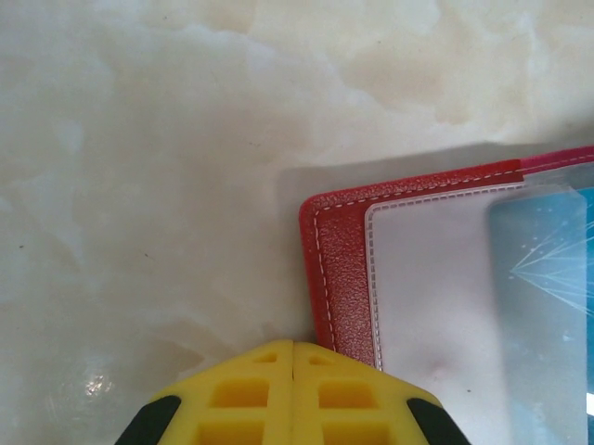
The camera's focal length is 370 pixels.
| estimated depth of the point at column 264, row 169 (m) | 0.086 |
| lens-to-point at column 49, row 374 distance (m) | 0.084 |
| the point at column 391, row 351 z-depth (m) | 0.096 |
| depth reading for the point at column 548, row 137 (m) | 0.099 |
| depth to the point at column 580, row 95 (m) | 0.099 |
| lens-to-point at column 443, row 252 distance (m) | 0.095 |
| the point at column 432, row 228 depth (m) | 0.093 |
